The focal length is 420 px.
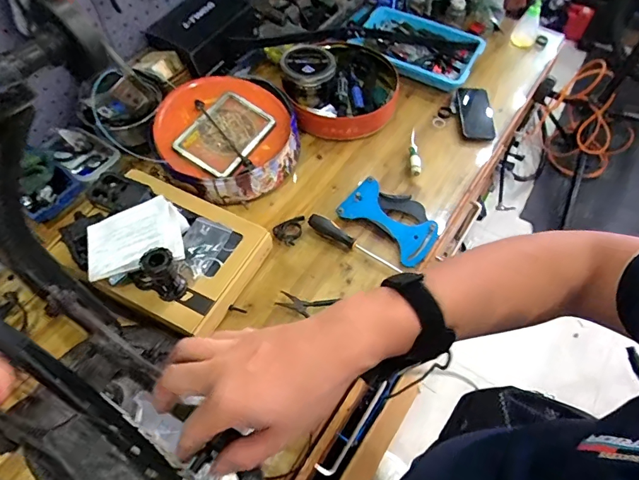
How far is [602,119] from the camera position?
208.1cm

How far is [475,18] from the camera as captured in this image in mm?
1266

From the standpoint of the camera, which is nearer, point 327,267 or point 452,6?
point 327,267

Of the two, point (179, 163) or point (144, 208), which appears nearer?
point (144, 208)

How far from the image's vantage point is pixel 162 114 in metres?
0.863

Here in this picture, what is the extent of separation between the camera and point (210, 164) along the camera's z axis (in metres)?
0.849

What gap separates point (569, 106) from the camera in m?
2.112

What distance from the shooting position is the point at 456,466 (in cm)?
36.7

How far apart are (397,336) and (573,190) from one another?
224.6cm

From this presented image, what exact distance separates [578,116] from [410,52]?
1.576 m

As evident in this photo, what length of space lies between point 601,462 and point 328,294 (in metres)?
0.567

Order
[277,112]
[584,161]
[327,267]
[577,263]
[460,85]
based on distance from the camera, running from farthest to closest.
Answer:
[584,161] > [460,85] > [277,112] > [327,267] > [577,263]

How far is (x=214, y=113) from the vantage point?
89.9cm

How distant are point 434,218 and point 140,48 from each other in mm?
764

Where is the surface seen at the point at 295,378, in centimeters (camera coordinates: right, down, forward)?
(-1.5, 8.9, 27.7)

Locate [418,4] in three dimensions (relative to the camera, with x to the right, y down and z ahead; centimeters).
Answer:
(28.8, -68.2, 121.1)

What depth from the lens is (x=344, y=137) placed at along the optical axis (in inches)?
38.16

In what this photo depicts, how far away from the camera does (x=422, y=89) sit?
1.082 metres

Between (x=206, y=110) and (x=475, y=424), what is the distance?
766 mm

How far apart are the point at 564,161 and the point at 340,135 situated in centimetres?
158.1

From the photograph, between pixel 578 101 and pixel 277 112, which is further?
pixel 578 101

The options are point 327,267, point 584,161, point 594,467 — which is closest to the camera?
point 594,467

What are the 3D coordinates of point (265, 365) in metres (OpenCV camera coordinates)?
(-0.035, 0.082, 0.281)
